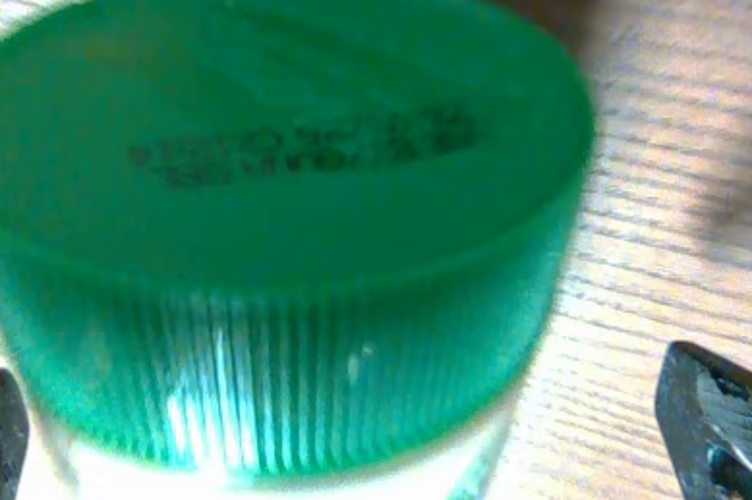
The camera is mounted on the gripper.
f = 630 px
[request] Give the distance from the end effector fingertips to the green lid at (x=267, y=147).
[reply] 4.9 cm.
